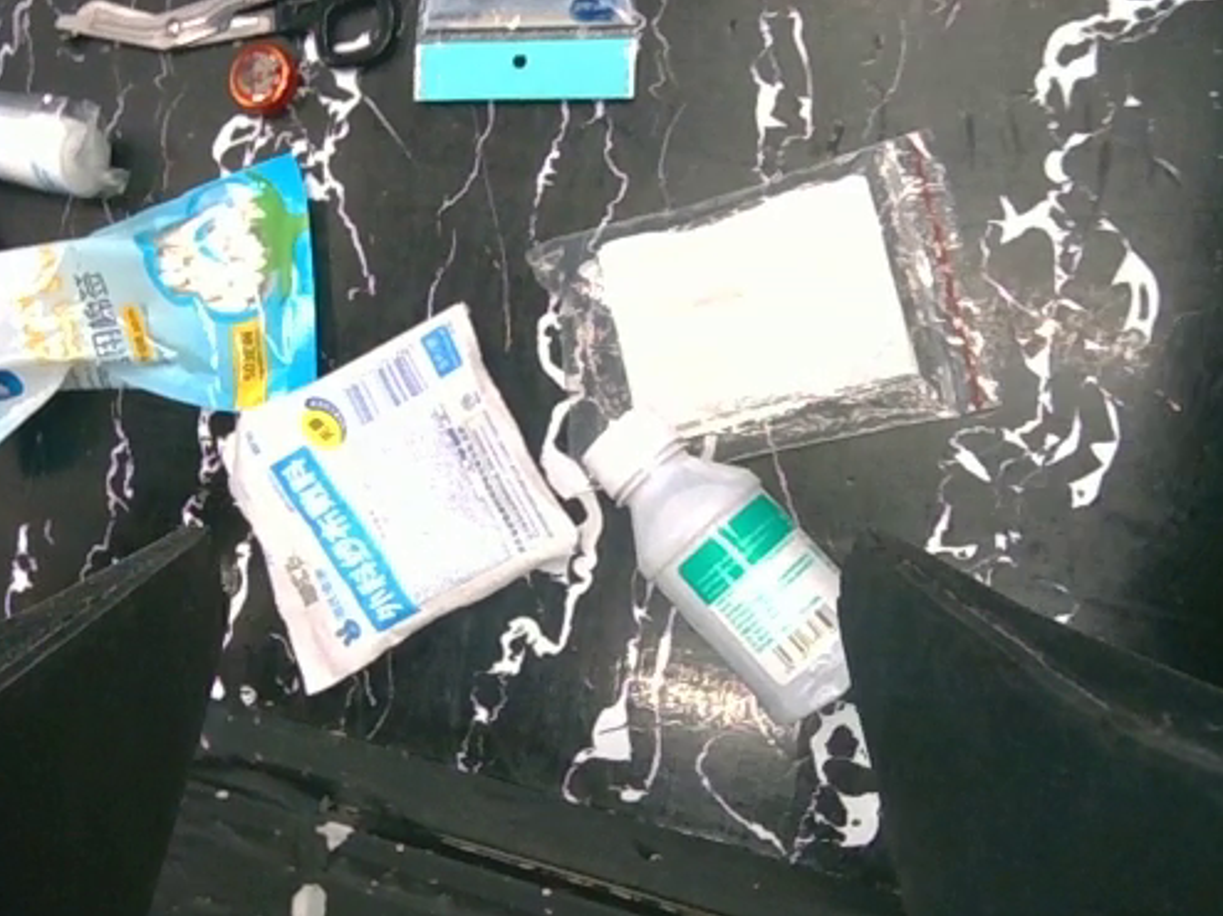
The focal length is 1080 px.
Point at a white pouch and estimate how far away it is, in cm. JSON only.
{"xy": [404, 513], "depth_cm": 36.1}
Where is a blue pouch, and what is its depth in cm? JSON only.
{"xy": [157, 308], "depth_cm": 38.5}
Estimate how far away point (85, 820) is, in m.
0.10
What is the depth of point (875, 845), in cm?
33.1
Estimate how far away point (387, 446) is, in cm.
36.3
